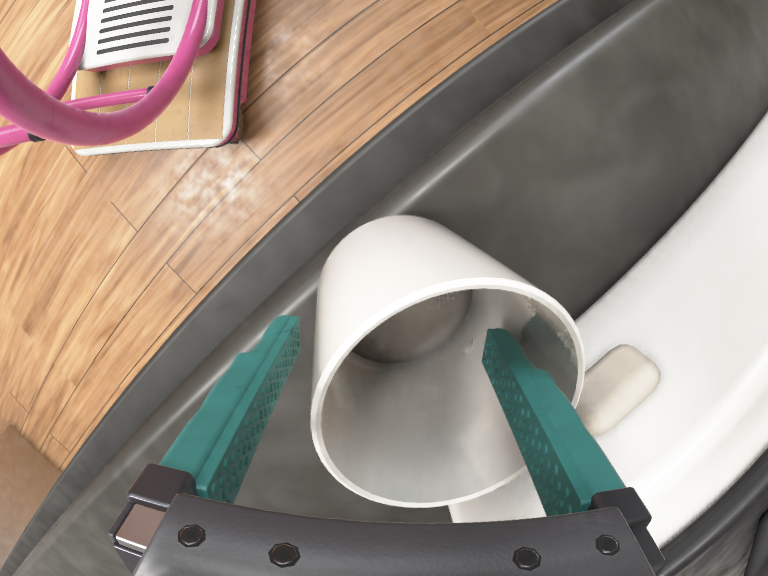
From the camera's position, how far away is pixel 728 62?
0.178 meters

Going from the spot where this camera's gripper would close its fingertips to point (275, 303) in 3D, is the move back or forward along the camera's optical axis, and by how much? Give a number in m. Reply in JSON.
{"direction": "forward", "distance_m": 0.050}

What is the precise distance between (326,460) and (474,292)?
0.424 feet

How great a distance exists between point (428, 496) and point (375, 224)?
0.121 m

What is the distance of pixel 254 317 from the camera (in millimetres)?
224

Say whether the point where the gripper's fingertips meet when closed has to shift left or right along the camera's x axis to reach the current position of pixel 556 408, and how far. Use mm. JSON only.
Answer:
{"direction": "right", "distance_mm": 47}

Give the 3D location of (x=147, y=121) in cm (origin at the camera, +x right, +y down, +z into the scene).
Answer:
(-38.6, -27.2, 51.3)

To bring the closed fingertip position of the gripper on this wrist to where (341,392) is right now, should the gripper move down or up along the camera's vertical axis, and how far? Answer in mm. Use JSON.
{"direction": "down", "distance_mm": 23}

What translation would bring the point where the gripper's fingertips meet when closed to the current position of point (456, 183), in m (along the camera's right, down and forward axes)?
(0.034, -0.078, 0.030)

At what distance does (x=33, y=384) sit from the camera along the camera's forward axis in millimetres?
1181

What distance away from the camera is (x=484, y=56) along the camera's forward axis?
0.210 metres

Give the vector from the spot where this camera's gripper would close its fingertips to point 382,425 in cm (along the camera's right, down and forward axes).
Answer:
(-0.4, 3.9, -0.1)

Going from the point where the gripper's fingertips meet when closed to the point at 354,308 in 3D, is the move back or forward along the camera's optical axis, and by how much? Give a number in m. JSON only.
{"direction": "back", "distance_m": 0.056}

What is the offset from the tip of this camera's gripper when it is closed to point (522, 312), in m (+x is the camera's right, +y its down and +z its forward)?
(0.053, -0.013, -0.014)

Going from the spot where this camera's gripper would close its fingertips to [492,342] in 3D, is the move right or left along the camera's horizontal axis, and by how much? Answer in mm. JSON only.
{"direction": "right", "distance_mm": 41}

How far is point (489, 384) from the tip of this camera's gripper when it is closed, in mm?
51

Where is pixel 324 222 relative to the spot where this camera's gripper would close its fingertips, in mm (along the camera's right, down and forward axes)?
(-41, -63, 71)

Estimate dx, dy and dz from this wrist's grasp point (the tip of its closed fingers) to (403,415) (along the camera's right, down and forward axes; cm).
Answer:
(0.5, 3.8, 1.1)

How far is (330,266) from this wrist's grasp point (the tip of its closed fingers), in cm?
4.3

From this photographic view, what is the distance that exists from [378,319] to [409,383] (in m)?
0.115
